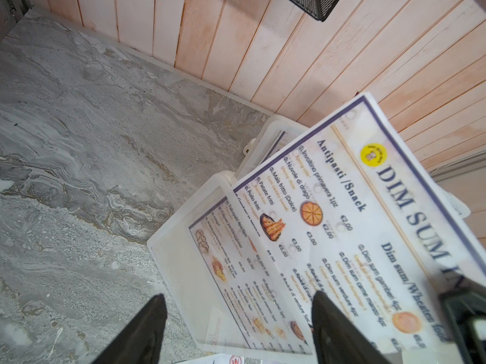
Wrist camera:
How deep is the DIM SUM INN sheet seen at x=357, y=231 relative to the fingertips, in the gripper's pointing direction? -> The DIM SUM INN sheet seen at x=357, y=231: 47 mm.
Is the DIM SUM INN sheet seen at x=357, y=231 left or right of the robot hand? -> The answer is right.
